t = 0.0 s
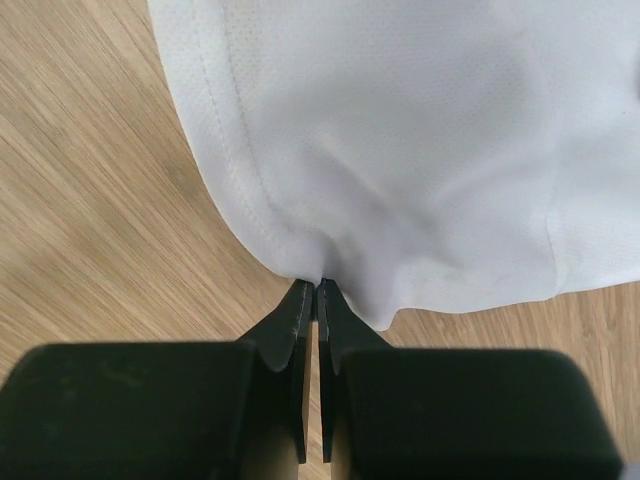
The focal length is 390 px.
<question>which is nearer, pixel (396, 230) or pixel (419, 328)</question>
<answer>Pixel (396, 230)</answer>
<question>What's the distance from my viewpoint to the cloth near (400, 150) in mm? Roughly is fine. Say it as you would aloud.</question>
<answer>One hundred thirty millimetres</answer>
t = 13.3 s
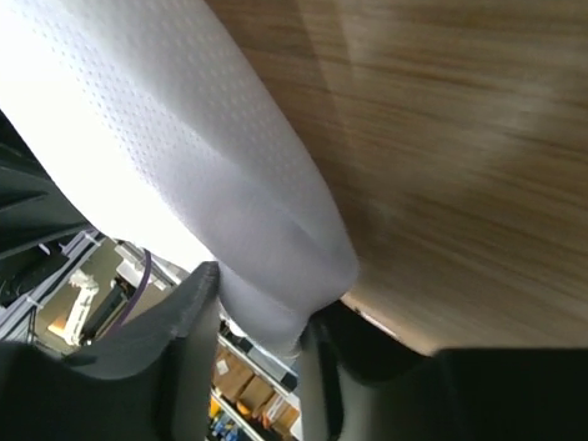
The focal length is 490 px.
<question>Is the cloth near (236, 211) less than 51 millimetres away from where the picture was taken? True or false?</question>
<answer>False</answer>
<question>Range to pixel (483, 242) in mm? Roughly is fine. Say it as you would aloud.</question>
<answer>Seventy-two millimetres</answer>
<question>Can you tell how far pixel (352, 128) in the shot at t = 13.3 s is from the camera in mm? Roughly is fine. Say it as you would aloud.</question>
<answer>Sixty-nine millimetres</answer>
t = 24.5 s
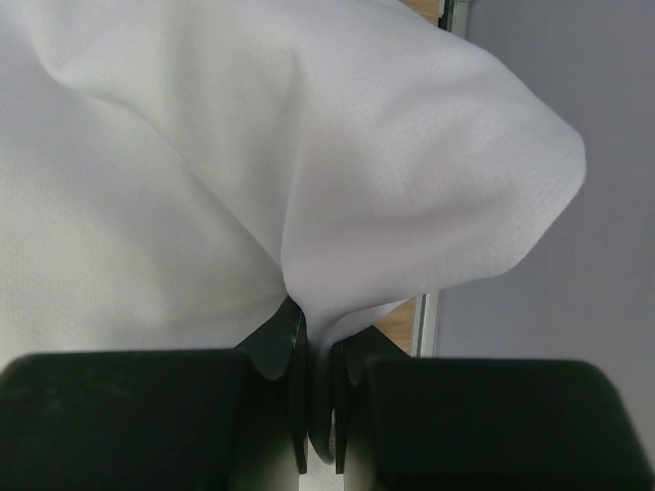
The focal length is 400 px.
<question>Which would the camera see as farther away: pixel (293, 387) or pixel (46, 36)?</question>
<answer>Pixel (46, 36)</answer>
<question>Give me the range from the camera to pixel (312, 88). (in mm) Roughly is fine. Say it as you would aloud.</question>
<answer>One hundred eighteen millimetres</answer>
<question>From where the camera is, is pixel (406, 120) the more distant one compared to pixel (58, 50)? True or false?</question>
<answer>False</answer>
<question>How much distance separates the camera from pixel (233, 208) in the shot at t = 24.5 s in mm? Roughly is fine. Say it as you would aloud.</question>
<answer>One hundred fifty-one millimetres</answer>
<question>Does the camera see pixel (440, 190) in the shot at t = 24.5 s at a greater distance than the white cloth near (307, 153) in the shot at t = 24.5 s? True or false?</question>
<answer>False</answer>
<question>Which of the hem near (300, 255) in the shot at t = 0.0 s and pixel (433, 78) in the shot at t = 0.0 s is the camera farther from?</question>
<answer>The hem near (300, 255) in the shot at t = 0.0 s</answer>
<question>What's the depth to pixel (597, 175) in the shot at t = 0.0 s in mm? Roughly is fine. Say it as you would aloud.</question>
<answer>One hundred forty-four millimetres</answer>
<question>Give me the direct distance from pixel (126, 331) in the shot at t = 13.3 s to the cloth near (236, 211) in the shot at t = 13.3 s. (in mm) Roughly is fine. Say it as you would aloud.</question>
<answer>Thirty millimetres</answer>
